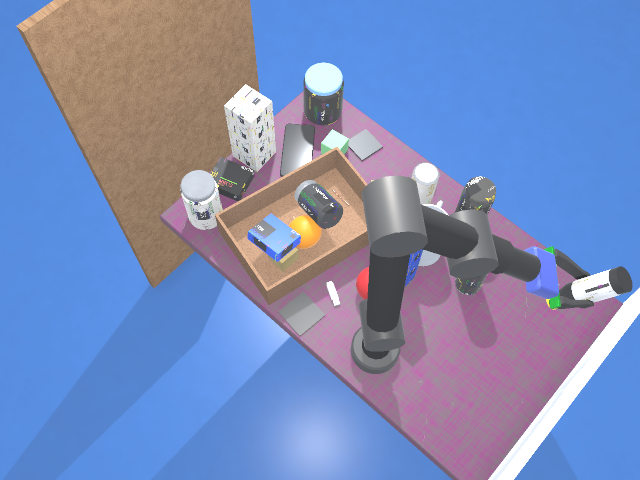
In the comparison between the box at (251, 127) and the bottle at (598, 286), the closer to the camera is the bottle.
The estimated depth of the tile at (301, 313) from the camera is 1.44 m.
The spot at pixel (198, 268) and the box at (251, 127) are 0.96 m apart.
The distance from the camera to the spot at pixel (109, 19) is 1.38 m.
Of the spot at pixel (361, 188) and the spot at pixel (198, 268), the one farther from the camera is the spot at pixel (198, 268).
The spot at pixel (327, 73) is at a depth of 1.56 m.
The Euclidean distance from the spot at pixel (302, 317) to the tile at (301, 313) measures 0.01 m.
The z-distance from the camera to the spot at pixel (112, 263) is 2.31 m.
